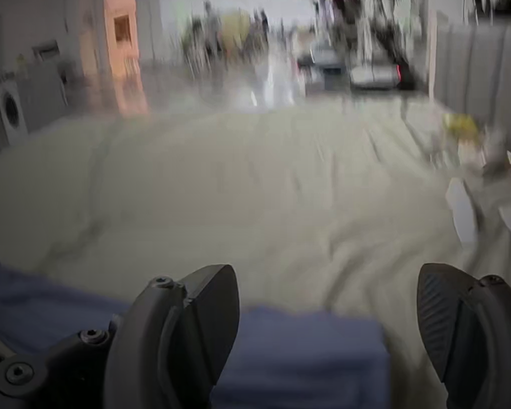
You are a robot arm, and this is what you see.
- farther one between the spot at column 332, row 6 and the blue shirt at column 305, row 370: The spot at column 332, row 6
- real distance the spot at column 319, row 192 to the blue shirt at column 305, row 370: 15 in
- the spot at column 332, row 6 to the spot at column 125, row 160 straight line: 150 in
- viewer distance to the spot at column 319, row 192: 22 in
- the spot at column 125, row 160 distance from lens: 32 in
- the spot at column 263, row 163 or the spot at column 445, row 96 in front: The spot at column 263, row 163
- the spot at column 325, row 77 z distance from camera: 143 in
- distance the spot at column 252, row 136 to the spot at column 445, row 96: 29 in
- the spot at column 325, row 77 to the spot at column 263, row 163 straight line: 138 in
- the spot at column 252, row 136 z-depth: 34 in
